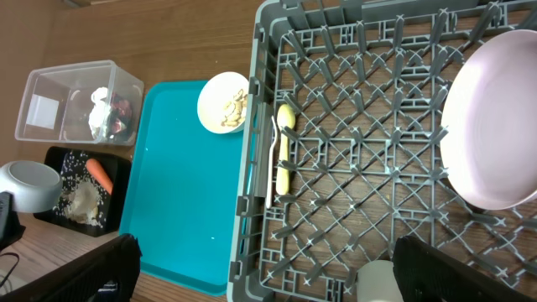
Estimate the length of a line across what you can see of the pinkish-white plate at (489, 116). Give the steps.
Actual span ≈ 18.3 cm
Edges: (488, 41), (488, 209)
Span in pixels = 209 - 41 = 168 px
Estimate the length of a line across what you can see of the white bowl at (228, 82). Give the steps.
Actual span ≈ 12.0 cm
Edges: (218, 133), (225, 72)
Span in pixels = sqrt((225 - 218)^2 + (133 - 72)^2) = 61 px
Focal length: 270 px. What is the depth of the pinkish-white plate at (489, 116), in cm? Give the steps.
Distance = focal length * actual span / span in pixels = 270 * 18.3 / 168 = 29.4 cm
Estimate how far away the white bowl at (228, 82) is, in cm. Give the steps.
Distance = focal length * actual span / span in pixels = 270 * 12.0 / 61 = 53.1 cm
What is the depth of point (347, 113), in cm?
45.6
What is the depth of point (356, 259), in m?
0.408
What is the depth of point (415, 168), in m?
0.399
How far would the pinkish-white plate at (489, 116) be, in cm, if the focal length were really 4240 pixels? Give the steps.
Distance = focal length * actual span / span in pixels = 4240 * 18.3 / 168 = 461.9 cm
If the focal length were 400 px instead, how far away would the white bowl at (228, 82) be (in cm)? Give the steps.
Distance = focal length * actual span / span in pixels = 400 * 12.0 / 61 = 78.7 cm
